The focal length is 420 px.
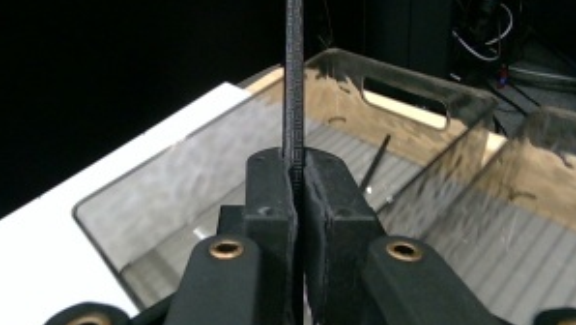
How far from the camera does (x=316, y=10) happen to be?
140.8cm

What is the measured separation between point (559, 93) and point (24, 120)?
1.623 m

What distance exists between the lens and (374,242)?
2.86 inches

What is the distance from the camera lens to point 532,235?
300mm

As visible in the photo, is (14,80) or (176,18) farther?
(176,18)

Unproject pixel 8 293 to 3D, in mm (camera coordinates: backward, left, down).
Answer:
(-315, 222, 104)

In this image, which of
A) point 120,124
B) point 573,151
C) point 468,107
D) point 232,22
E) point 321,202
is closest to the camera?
point 321,202

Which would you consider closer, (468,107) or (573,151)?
(573,151)

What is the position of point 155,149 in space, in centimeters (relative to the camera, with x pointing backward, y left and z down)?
(-43.0, 13.9, -1.3)

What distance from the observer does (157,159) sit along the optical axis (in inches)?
11.88

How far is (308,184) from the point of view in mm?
88

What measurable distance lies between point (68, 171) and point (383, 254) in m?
1.067

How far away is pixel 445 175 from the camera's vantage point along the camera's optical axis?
0.280 meters

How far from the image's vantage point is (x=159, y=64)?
1095 mm

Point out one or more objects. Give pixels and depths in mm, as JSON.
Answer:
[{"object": "black chopstick", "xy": [294, 35], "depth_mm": 98}]

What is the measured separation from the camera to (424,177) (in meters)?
0.255

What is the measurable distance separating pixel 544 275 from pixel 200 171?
24.5cm
